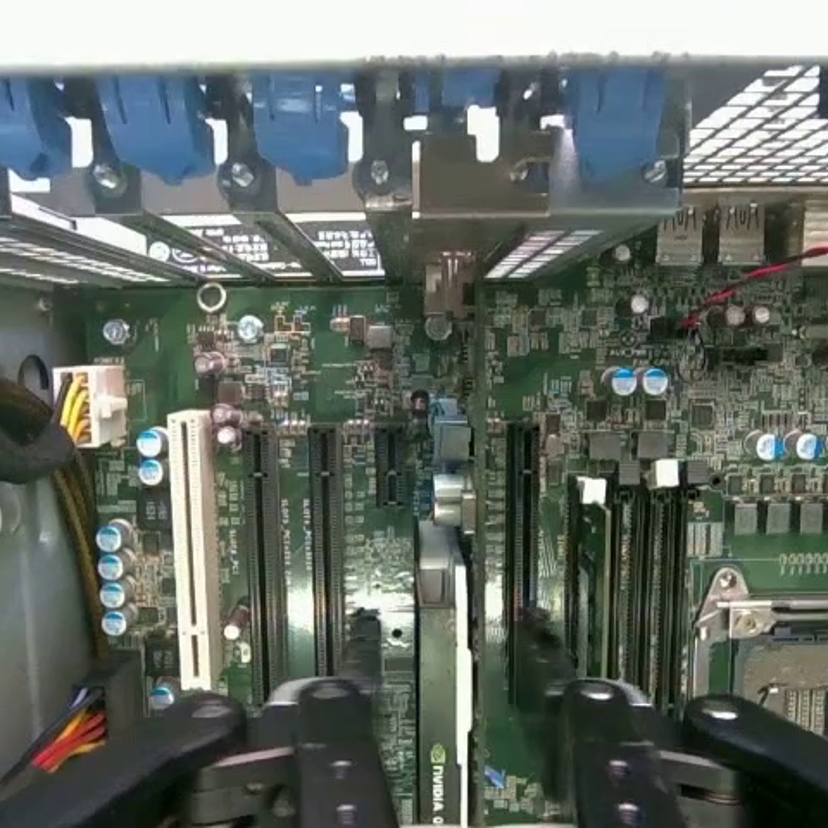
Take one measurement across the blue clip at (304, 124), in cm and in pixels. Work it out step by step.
Actual span: about 1.2 cm
Opposite edges: (254, 129), (341, 121)
Span in the image = sqrt((341 - 254)^2 + (129 - 121)^2) = 87 px
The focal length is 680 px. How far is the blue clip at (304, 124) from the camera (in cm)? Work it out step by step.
Distance = focal length * actual span / span in the image = 680 * 1.2 / 87 = 9.4 cm
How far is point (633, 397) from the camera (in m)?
0.212
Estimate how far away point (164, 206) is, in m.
0.104
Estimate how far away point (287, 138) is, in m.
0.089
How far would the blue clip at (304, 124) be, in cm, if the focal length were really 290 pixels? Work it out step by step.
Distance = focal length * actual span / span in the image = 290 * 1.2 / 87 = 4.0 cm
